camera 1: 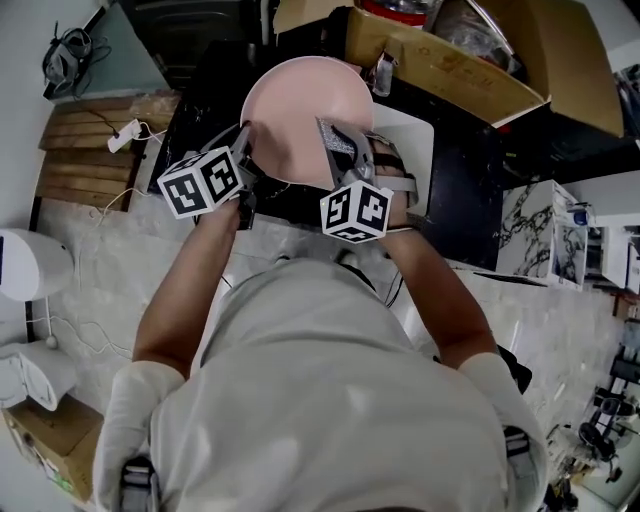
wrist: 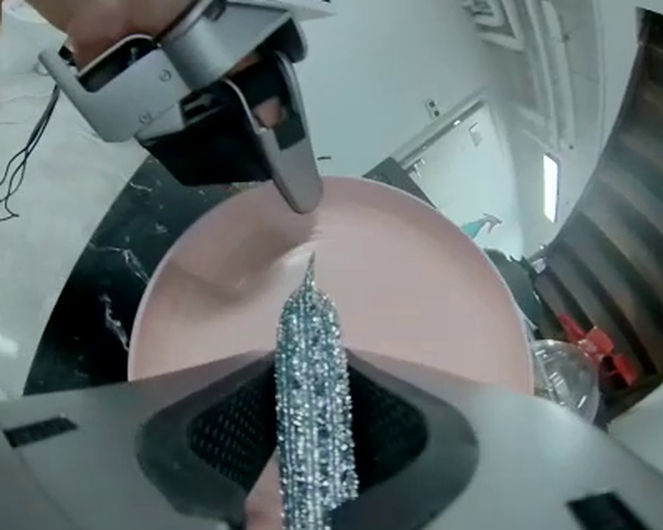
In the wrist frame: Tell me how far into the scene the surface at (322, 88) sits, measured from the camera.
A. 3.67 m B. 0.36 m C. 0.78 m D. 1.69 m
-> D. 1.69 m
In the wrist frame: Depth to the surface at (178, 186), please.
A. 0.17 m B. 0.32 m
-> B. 0.32 m
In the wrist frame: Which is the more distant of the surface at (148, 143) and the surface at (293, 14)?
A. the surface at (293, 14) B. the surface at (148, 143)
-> B. the surface at (148, 143)
